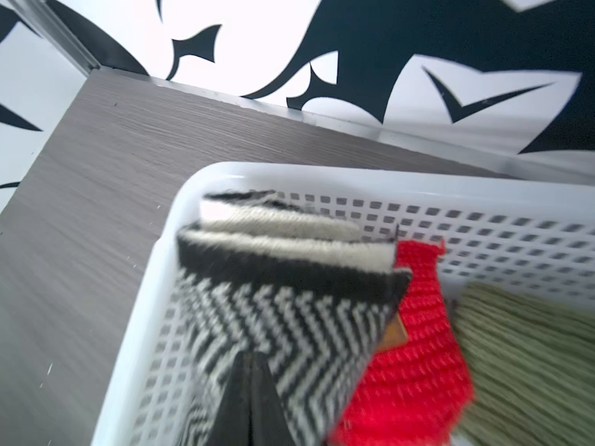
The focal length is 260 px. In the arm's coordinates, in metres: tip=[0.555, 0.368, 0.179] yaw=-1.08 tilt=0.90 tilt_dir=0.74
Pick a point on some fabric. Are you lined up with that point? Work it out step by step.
Fabric: pixel (554, 361)
Where the gripper would land if lowered vertically: (262, 362)
Offset right in the picture ≈ 0.133 m
Offset up in the picture ≈ -0.002 m
Picture right, in the arm's axes = (cos(yaw), sin(yaw)) = (cos(-1.08), sin(-1.08)) = (0.471, -0.882)
Picture up, in the arm's axes = (-sin(yaw), cos(yaw)) = (0.882, 0.471)
Move = offset right × picture right + offset up × picture up = 0.133 × (0.471, -0.882) + (-0.002) × (0.882, 0.471) = (0.061, -0.118) m
Goal = tip + move = (0.555, 0.368) + (0.061, -0.118) = (0.616, 0.250) m
Length of the move = √(0.061² + (-0.118)²) = 0.133 m
Lined up (within 0.02 m)? 0.133 ≥ 0.02, so no
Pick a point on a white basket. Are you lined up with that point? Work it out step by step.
White basket: pixel (549, 240)
Where the gripper would land if lowered vertically: (262, 362)
Offset right in the picture ≈ 0.142 m
Offset up in the picture ≈ 0.054 m
Picture right, in the arm's axes = (cos(yaw), sin(yaw)) = (cos(-1.08), sin(-1.08)) = (0.471, -0.882)
Picture up, in the arm's axes = (-sin(yaw), cos(yaw)) = (0.882, 0.471)
Move = offset right × picture right + offset up × picture up = 0.142 × (0.471, -0.882) + 0.054 × (0.882, 0.471) = (0.115, -0.100) m
Goal = tip + move = (0.555, 0.368) + (0.115, -0.100) = (0.670, 0.268) m
Length of the move = √(0.115² + (-0.100)²) = 0.152 m
Lined up (within 0.02 m)? 0.152 ≥ 0.02, so no
